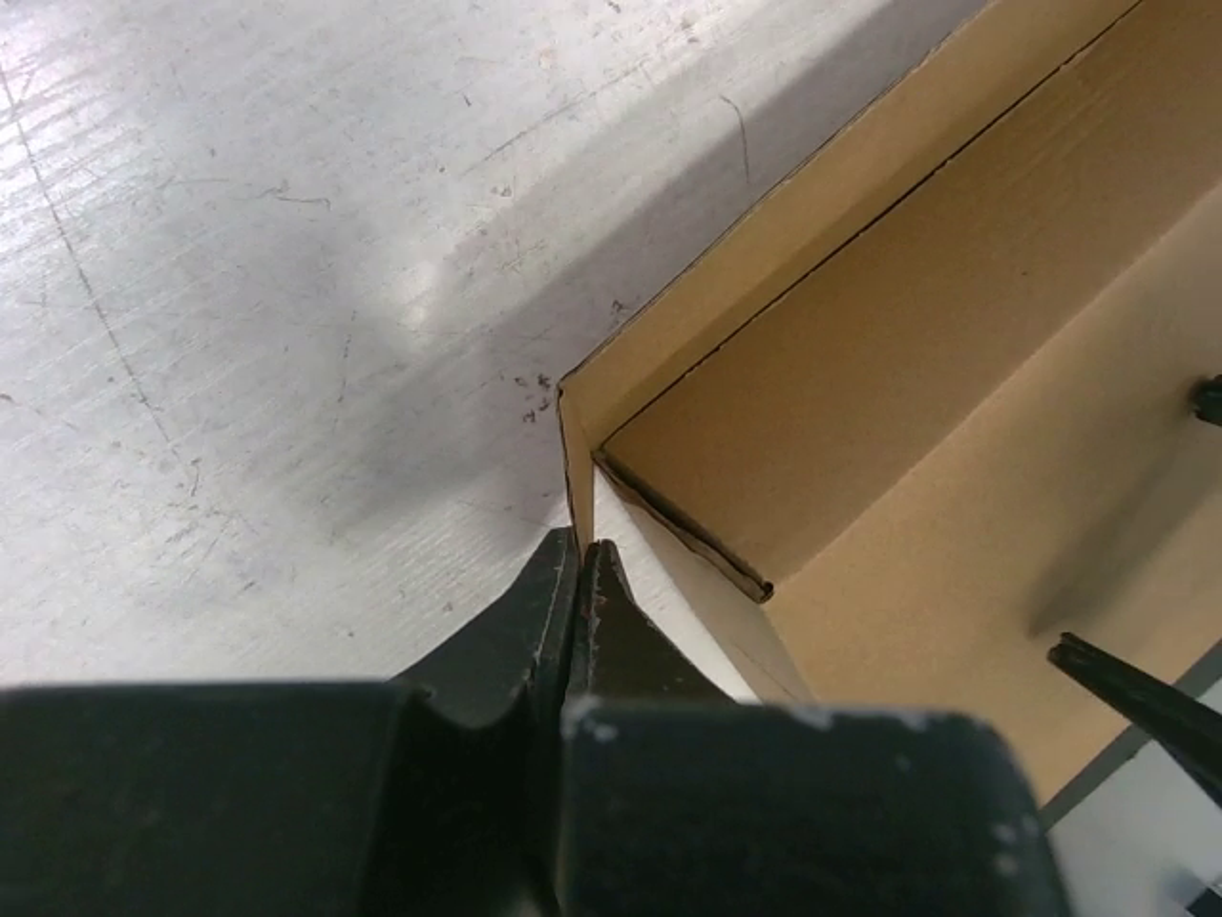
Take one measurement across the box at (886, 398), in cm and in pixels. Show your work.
True size ≈ 14.5 cm
Opposite edges: (560, 398), (1186, 398)
Apparent size = 1186 - 560 = 626 px
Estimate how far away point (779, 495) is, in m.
0.140
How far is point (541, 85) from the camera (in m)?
0.143
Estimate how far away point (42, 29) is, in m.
0.109
